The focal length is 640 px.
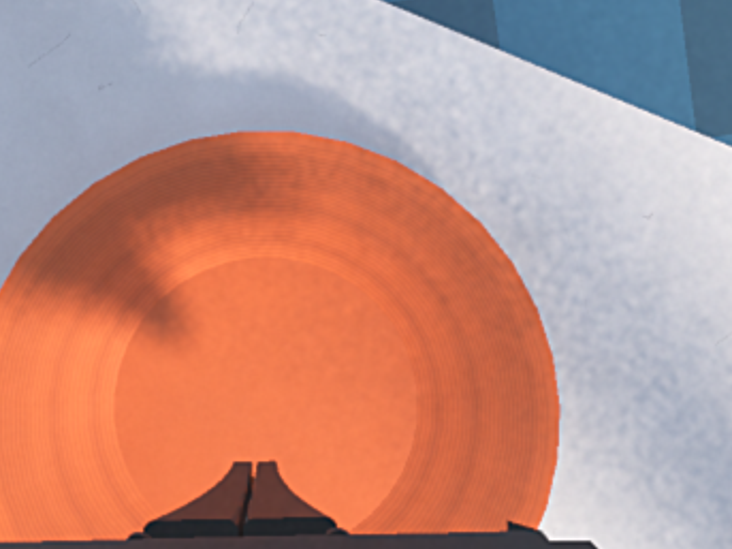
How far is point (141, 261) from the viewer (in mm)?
181

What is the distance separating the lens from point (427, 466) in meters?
0.204

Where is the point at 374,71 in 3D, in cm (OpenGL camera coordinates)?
(0.2, 6.2, -19.4)

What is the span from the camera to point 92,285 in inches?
6.97

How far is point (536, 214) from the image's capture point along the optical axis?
8.14 inches

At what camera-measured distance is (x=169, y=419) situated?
0.193 metres

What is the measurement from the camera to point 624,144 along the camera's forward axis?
0.683 feet

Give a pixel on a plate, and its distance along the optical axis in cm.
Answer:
(263,349), 19.5 cm

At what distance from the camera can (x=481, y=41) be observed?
0.651ft

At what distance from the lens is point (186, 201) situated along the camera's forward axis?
17.6 cm

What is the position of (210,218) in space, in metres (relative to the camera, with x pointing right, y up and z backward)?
(-0.046, 0.016, -0.181)
